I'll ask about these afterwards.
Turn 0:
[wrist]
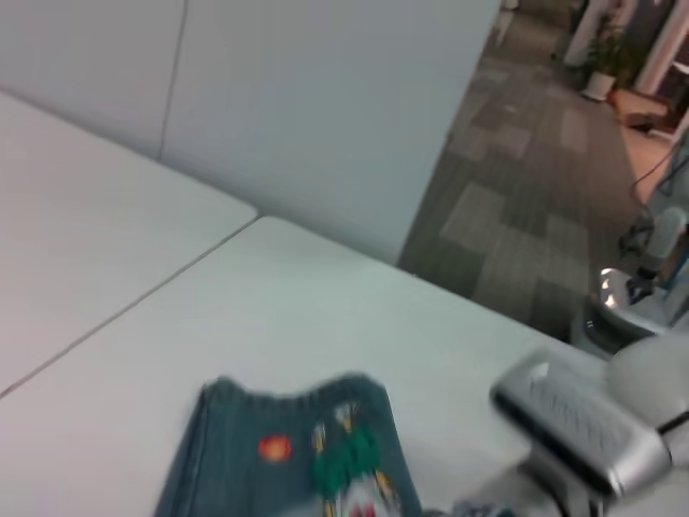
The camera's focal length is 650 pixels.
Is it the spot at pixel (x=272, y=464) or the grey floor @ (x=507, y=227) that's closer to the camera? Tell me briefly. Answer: The spot at pixel (x=272, y=464), it seems.
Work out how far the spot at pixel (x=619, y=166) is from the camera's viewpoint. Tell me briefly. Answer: 182.8 inches from the camera.
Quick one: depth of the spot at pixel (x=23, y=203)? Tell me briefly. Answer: About 30.1 inches.
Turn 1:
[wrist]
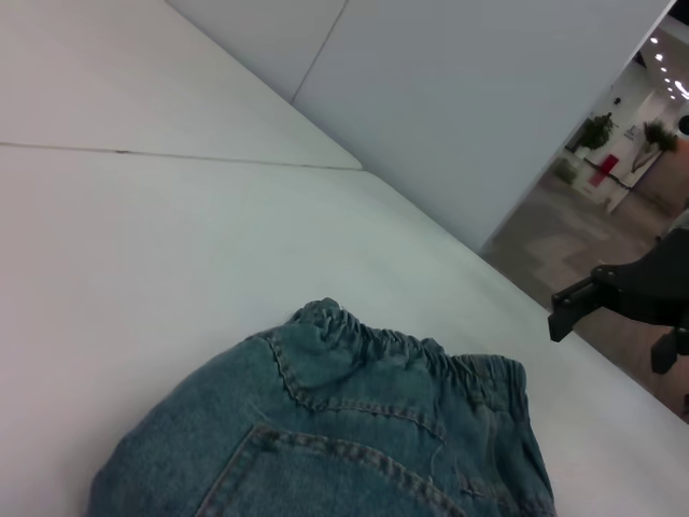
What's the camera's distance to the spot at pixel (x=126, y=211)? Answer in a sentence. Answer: The depth is 19.1 inches.
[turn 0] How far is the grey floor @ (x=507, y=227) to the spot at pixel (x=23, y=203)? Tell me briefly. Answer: Best guess: 101.2 inches.
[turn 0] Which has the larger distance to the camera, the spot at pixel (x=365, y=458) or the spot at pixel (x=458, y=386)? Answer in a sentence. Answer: The spot at pixel (x=458, y=386) is further away.
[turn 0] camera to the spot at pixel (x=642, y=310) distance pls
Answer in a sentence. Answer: It's roughly 77.8 inches from the lens.
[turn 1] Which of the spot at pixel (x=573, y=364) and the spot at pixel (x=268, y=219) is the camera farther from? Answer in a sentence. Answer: That's the spot at pixel (x=573, y=364).
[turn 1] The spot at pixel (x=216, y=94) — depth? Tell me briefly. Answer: 34.0 inches or so.
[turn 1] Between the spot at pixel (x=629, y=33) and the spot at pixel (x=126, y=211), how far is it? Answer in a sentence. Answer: My estimate is 25.5 inches.
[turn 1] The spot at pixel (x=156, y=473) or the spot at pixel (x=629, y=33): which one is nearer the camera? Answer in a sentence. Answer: It's the spot at pixel (x=156, y=473).
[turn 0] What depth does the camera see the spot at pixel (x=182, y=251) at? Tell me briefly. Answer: Approximately 30.5 inches.
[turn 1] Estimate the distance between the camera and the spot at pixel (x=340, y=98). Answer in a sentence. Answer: The spot at pixel (x=340, y=98) sits about 40.0 inches away.
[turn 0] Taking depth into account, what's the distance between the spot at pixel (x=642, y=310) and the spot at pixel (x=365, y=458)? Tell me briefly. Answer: About 66.4 inches, straight-line.
